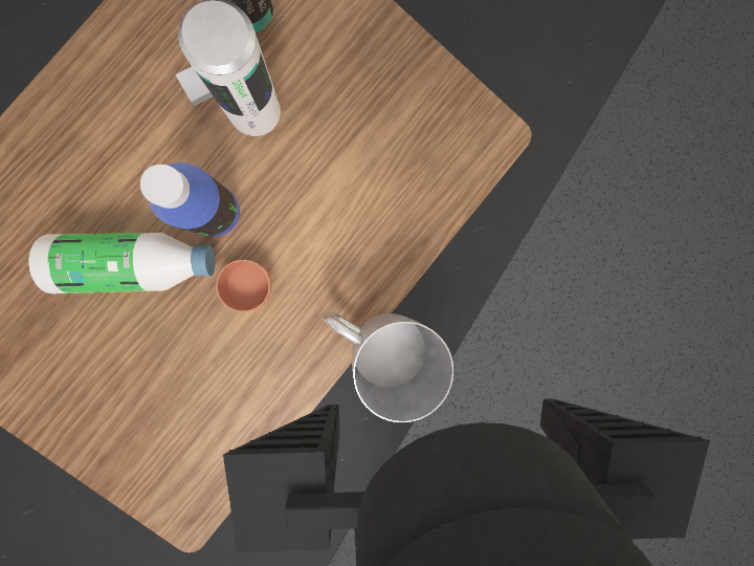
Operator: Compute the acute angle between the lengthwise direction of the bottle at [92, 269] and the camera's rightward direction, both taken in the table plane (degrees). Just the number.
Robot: 1
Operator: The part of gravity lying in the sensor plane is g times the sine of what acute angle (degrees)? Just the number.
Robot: 6
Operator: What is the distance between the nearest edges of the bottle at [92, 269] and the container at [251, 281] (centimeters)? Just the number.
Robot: 0.6
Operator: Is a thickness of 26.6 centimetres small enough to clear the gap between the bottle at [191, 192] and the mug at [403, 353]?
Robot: Nope.
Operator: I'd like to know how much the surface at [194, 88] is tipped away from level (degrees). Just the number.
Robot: 0
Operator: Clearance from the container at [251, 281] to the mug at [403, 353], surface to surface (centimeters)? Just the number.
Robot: 5.9
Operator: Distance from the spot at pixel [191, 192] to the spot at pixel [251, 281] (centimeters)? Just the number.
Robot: 12.7
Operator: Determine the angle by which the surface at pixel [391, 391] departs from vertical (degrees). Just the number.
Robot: 4
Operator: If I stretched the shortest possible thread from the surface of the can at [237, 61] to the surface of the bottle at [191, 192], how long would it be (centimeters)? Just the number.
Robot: 5.9
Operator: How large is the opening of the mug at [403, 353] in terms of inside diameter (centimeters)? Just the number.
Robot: 8.5
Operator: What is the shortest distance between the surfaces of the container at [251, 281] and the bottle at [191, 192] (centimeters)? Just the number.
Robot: 3.3
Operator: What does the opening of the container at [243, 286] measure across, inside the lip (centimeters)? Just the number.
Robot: 4.9
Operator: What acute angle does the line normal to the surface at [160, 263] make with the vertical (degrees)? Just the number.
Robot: 28
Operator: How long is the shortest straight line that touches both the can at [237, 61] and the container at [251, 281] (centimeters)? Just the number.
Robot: 12.9
